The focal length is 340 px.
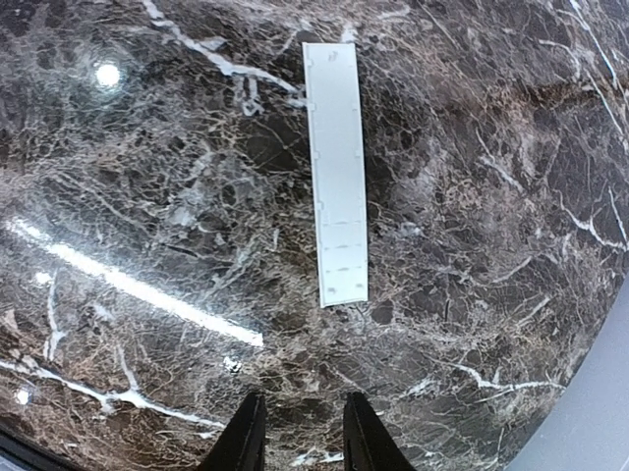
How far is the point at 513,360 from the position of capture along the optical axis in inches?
9.58

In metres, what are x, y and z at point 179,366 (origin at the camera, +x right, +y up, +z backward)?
(-0.079, -0.082, -0.192)

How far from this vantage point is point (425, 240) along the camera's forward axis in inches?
7.90

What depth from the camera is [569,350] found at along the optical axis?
0.859 ft

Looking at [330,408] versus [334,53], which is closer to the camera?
[334,53]

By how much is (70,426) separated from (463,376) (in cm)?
31.5

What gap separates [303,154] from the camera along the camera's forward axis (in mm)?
177

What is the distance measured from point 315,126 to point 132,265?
0.128m

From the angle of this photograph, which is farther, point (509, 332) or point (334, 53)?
point (509, 332)

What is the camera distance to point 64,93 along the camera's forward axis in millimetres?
145

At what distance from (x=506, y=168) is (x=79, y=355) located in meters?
0.315

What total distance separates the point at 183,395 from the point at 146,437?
5.6 cm

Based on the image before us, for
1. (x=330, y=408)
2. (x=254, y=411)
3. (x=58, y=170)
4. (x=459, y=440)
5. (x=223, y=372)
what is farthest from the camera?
(x=459, y=440)

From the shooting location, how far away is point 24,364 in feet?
0.568

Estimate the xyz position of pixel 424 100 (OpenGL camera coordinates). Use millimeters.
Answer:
(71, 81, -181)

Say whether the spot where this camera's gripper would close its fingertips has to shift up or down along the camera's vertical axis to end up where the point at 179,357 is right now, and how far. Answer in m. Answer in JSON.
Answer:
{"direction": "down", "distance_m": 0.023}

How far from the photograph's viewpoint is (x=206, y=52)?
15.6 centimetres

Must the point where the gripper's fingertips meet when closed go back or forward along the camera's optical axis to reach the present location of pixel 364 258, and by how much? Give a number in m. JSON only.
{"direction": "forward", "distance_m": 0.098}

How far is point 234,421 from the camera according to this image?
0.073 m

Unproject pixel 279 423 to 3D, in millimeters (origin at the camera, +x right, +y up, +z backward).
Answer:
(-18, -133, -214)

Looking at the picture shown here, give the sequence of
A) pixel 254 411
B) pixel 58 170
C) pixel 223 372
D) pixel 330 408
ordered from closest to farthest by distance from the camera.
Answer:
pixel 254 411, pixel 58 170, pixel 223 372, pixel 330 408

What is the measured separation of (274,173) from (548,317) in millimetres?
265

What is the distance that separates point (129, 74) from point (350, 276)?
170 millimetres

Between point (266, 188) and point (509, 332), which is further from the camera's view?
point (509, 332)

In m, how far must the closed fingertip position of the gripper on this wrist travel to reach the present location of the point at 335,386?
0.132

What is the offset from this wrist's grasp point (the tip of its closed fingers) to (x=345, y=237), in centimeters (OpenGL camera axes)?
(2.2, 5.1, -9.4)

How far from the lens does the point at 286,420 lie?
8.43 inches
